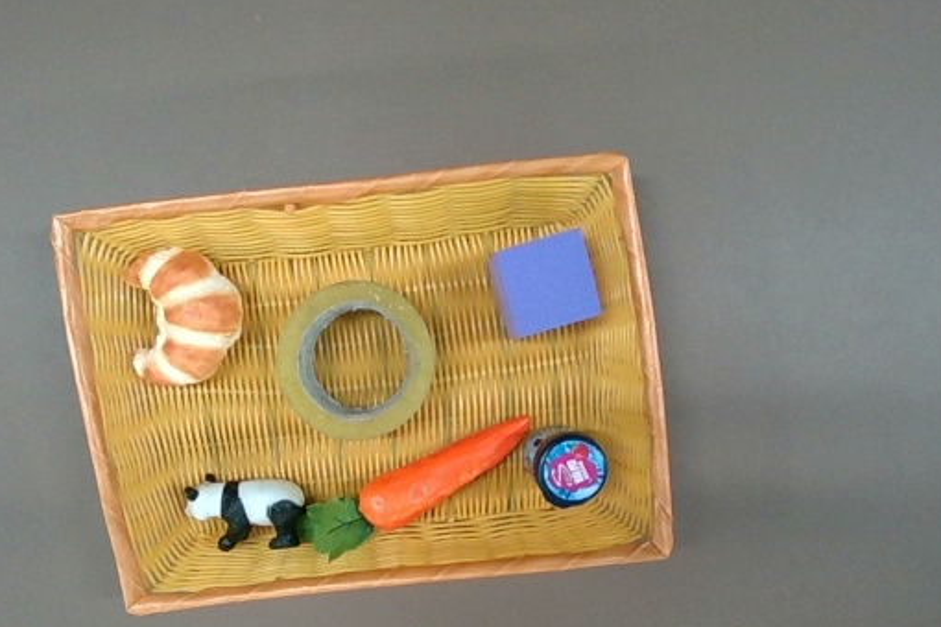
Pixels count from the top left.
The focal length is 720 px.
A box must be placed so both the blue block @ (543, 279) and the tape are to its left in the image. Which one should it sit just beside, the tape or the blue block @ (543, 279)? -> the blue block
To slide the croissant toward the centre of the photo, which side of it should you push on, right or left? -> left
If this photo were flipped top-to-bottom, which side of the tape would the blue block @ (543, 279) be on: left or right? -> right
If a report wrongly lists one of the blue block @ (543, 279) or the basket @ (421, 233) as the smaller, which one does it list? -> the basket
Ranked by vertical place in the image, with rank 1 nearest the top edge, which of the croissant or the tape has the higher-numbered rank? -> the tape
